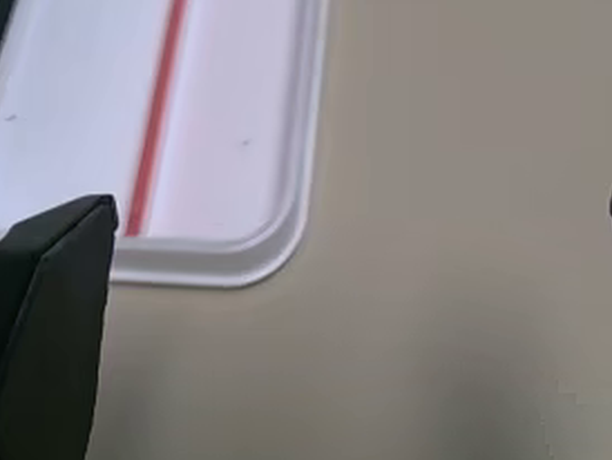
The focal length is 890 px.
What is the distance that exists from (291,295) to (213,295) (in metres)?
0.017

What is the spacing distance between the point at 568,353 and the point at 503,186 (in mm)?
41

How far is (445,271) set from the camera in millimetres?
193

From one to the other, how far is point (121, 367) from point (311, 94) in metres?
0.080

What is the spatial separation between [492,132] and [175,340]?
3.48 inches

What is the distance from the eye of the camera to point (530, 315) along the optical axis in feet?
0.616

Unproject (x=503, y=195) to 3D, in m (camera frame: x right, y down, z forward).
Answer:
(0.045, -0.008, 0.202)

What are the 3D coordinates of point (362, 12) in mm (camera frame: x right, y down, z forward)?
(15, -58, 232)

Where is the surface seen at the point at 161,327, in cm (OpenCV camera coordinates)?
(-3.0, 2.0, 18.8)

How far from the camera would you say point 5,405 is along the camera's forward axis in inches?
3.29

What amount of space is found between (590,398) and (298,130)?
89 millimetres

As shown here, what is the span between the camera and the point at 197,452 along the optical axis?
0.175 m

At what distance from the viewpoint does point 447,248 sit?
0.195 meters

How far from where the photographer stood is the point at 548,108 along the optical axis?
213 mm

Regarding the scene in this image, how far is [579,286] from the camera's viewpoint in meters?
0.191

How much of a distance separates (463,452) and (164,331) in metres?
0.066

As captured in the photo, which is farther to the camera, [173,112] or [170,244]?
[173,112]

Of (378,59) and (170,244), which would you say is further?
(378,59)

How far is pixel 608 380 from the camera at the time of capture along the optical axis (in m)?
0.181

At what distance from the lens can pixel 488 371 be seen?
182 mm
